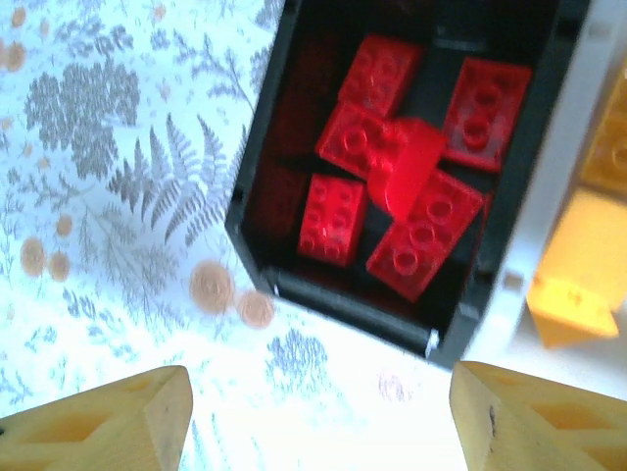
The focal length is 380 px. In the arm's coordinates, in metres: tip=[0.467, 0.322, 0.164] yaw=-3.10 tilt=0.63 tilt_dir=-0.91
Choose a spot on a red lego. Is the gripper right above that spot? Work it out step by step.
Red lego: at (336, 206)
Where the gripper would land: (400, 319)
Gap right in the image ≈ -0.039 m
Gap up in the image ≈ 0.060 m
Image right, in the arm's axes = (cos(yaw), sin(yaw)) = (cos(-3.10), sin(-3.10)) = (-0.999, -0.042)
Image up, in the arm's axes = (-sin(yaw), cos(yaw)) = (0.042, -0.999)
Move = gap right × image right + gap up × image up = -0.039 × (-0.999, -0.042) + 0.060 × (0.042, -0.999) = (0.041, -0.058) m
New position = tip + move = (0.467, 0.322) + (0.041, -0.058) = (0.508, 0.264) m
Length of the move = √(0.041² + (-0.058)²) = 0.071 m
Lined up (within 0.02 m)? 0.071 ≥ 0.02, so no
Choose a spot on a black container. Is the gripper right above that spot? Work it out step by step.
Black container: at (320, 33)
Where the gripper would land: (400, 319)
Gap right in the image ≈ -0.031 m
Gap up in the image ≈ 0.142 m
Image right, in the arm's axes = (cos(yaw), sin(yaw)) = (cos(-3.10), sin(-3.10)) = (-0.999, -0.042)
Image up, in the arm's axes = (-sin(yaw), cos(yaw)) = (0.042, -0.999)
Move = gap right × image right + gap up × image up = -0.031 × (-0.999, -0.042) + 0.142 × (0.042, -0.999) = (0.037, -0.141) m
New position = tip + move = (0.467, 0.322) + (0.037, -0.141) = (0.504, 0.181) m
Length of the move = √(0.037² + (-0.141)²) = 0.146 m
Lined up (within 0.02 m)? 0.146 ≥ 0.02, so no
